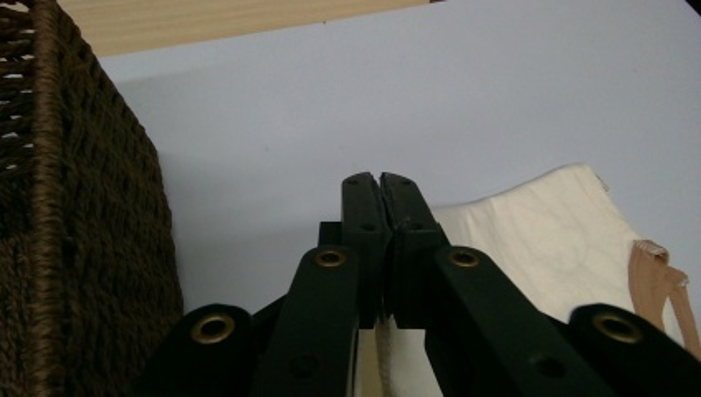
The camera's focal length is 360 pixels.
The surface at (x=453, y=275) lies at roughly 7.0 cm from the camera.
The distance between the lens and the surface at (x=321, y=306) is 6.2 cm.
In camera coordinates, the surface at (x=86, y=80) has a depth of 14.9 cm.
The distance separating the surface at (x=404, y=141) and the surface at (x=453, y=275) is roughly 20.9 cm.
The surface at (x=475, y=169) appears at a camera distance of 26.7 cm.
